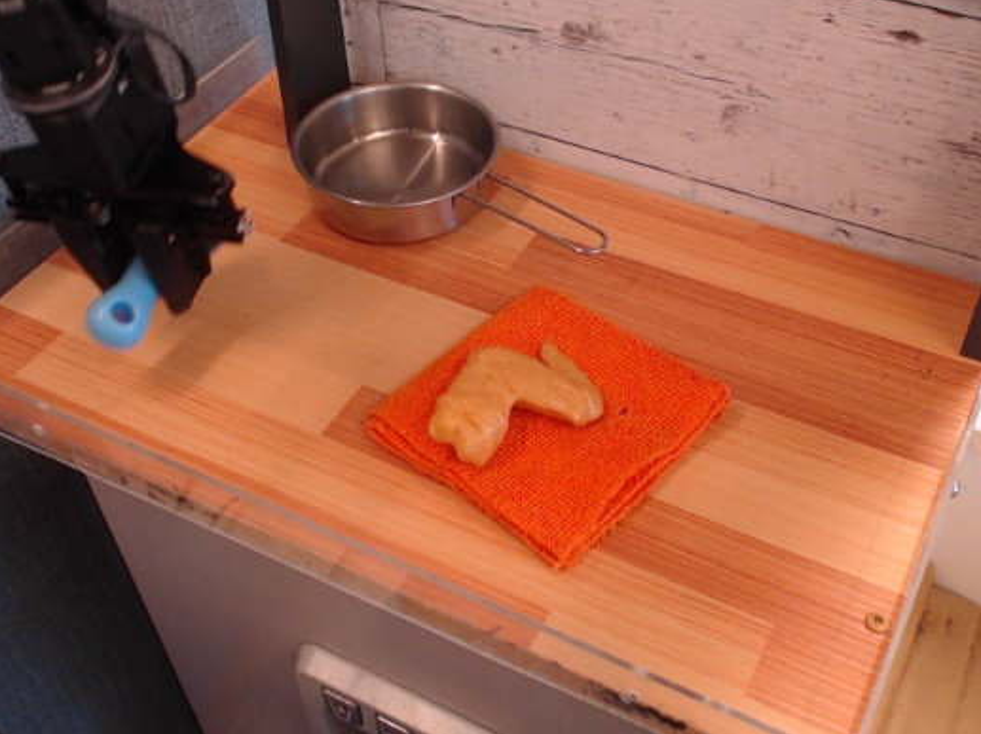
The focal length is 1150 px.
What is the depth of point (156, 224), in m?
0.431
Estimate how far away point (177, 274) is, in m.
0.448
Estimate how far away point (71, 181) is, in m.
0.425
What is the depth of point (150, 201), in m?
0.433
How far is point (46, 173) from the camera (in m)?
0.434
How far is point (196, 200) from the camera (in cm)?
44.9
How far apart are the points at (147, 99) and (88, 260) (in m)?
0.071
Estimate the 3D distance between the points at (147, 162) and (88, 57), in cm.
5.1
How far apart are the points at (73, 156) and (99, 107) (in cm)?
2.4
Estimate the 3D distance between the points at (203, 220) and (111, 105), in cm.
5.3
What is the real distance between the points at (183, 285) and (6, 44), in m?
0.113
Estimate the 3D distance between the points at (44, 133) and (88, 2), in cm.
5.5
